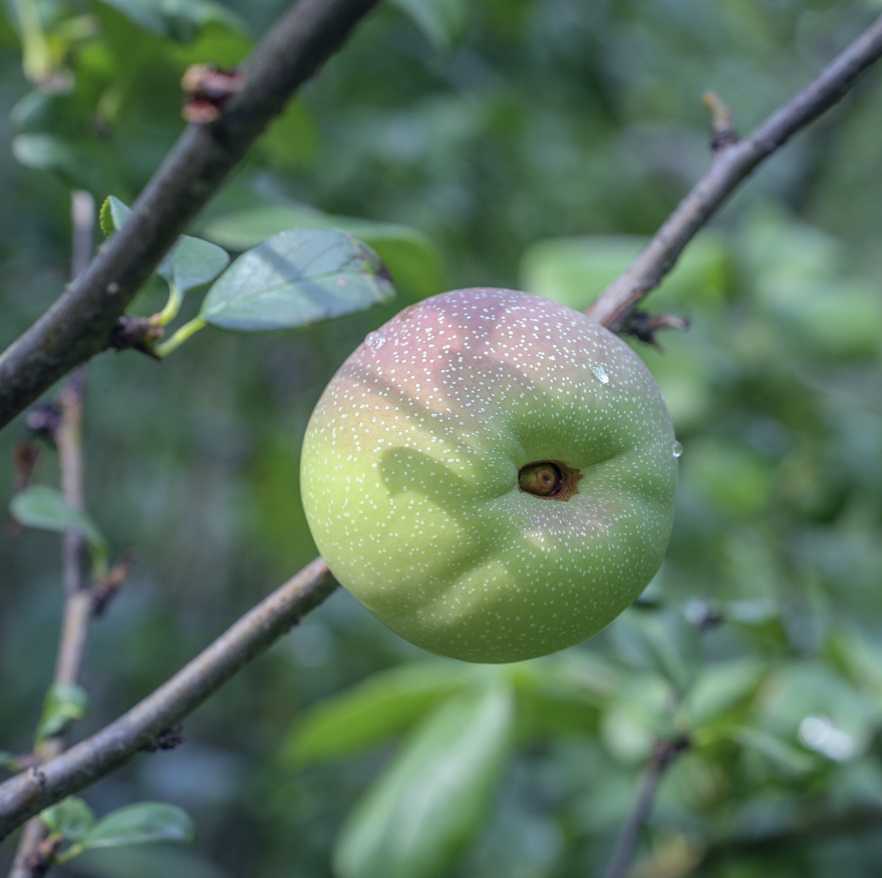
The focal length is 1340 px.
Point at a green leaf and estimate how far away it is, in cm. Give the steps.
Position in the image: (380, 236)
Edges: (218, 217), (442, 264)
Apparent size = sqrt((442 - 218)^2 + (264 - 217)^2) = 229 px
Real size: about 4.2 cm
Distance = focal length * real size / apparent size = 1340 * 4.2 / 229 = 24.6 cm
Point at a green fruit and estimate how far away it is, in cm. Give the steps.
Position in the image: (491, 476)
Edges: (319, 399), (663, 553)
Apparent size = sqrt((663 - 319)^2 + (553 - 399)^2) = 377 px
Real size: about 5.0 cm
Distance = focal length * real size / apparent size = 1340 * 5.0 / 377 = 17.8 cm
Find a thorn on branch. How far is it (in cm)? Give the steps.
Position in the image: (650, 326)
Edges: (618, 328), (688, 324)
Apparent size = sqrt((688 - 618)^2 + (328 - 324)^2) = 70 px
Real size: about 1.1 cm
Distance = focal length * real size / apparent size = 1340 * 1.1 / 70 = 21.1 cm
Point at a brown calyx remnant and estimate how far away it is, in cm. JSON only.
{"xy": [549, 480], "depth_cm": 18.8}
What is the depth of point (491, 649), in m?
0.178
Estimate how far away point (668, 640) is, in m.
0.254
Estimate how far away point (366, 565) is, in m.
0.174
